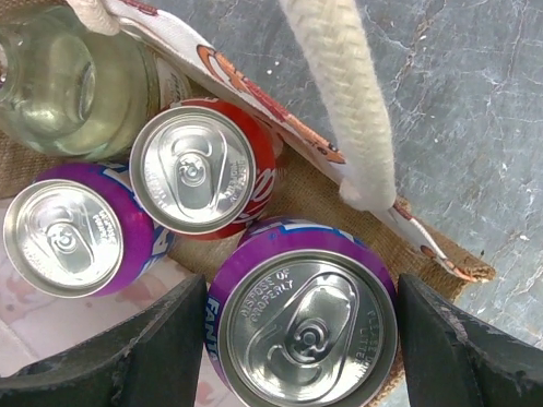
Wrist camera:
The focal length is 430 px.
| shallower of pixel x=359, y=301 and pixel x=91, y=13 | pixel x=359, y=301 |
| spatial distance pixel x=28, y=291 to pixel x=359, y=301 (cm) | 18.2 |
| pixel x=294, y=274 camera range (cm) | 12.3 |
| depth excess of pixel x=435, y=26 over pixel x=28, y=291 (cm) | 4.6 |
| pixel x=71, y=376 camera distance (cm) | 6.6 |
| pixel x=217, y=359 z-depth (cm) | 12.6 |
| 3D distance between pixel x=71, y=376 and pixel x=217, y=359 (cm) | 6.5 |
